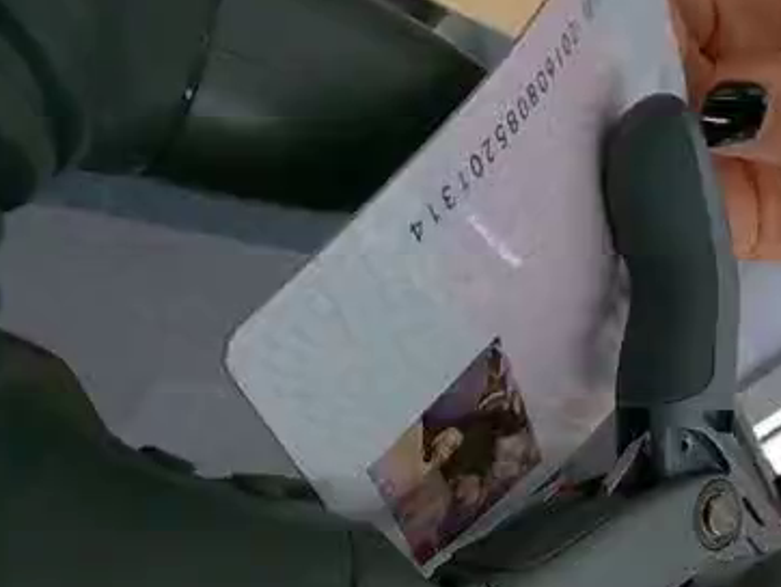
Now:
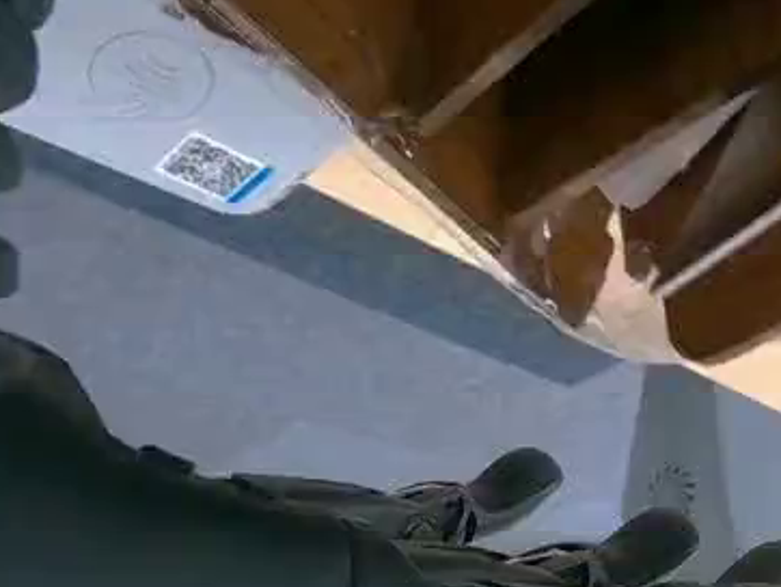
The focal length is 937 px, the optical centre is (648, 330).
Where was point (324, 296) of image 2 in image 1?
[132, 229]
